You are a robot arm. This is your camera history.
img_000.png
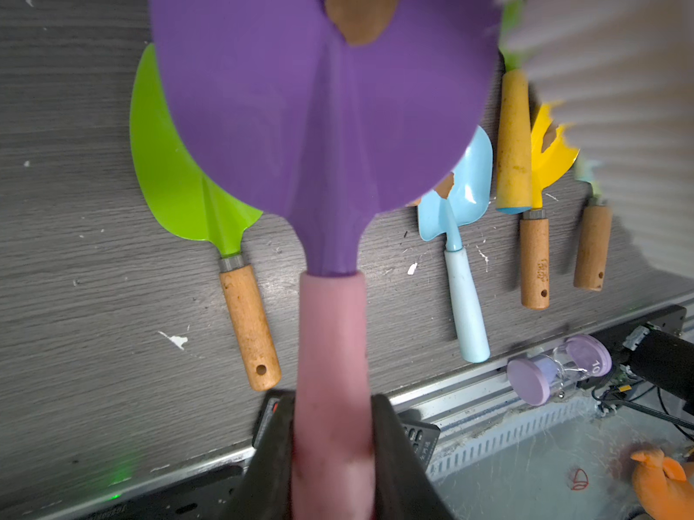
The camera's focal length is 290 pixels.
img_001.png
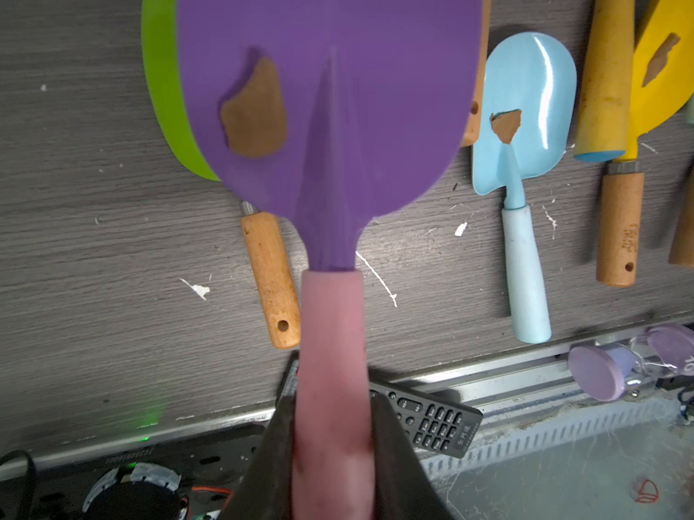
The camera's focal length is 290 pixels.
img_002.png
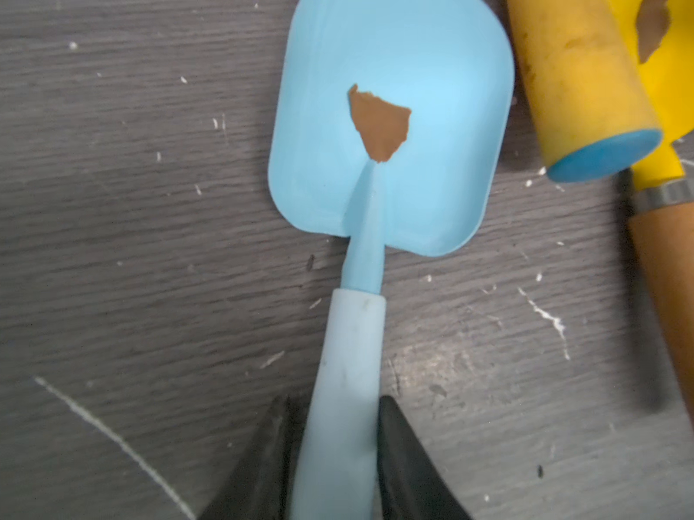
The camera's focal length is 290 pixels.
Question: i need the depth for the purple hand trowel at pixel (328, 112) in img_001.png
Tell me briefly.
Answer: That's 2.8 in.

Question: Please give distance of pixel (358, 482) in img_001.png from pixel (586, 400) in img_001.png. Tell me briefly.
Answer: Estimated: 14.2 in.

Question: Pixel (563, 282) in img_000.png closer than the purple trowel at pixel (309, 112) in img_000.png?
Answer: No.

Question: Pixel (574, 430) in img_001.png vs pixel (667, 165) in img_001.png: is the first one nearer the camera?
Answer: No.

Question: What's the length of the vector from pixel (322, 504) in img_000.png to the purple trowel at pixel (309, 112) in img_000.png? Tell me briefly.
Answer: Estimated: 3.4 in.

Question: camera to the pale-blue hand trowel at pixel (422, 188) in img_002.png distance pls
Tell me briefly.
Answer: Somewhere near 4.0 in.

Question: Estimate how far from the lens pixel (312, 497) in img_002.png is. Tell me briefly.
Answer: About 2.9 in from the camera.

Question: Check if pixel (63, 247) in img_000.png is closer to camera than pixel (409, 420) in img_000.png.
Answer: Yes.

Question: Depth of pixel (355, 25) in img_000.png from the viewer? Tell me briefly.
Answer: It's 2.4 in away.

